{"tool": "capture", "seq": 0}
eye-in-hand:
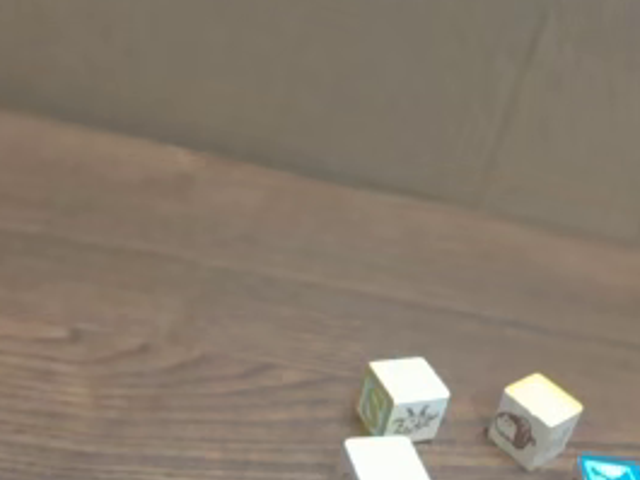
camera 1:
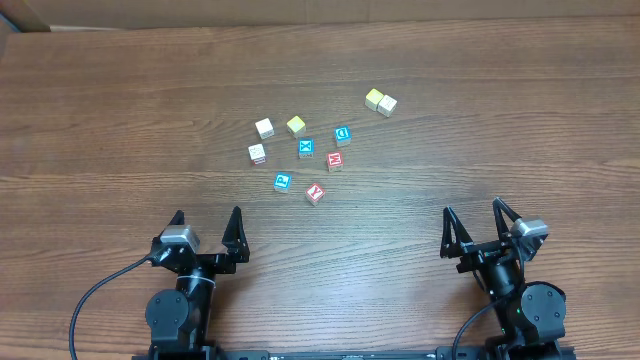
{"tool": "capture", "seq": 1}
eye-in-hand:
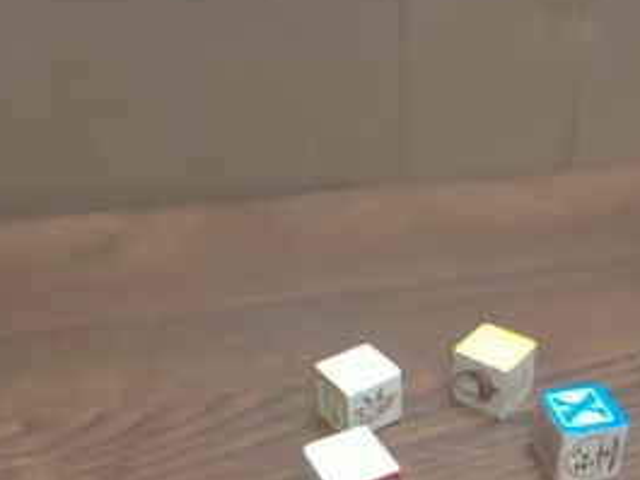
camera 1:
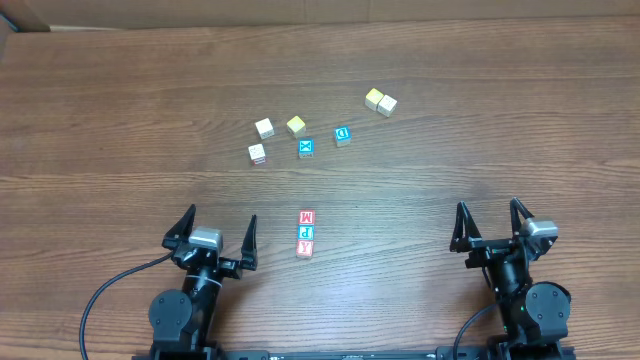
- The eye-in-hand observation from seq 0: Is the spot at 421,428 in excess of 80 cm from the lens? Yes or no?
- no
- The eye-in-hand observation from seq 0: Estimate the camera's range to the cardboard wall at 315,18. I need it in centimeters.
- 57.8 cm
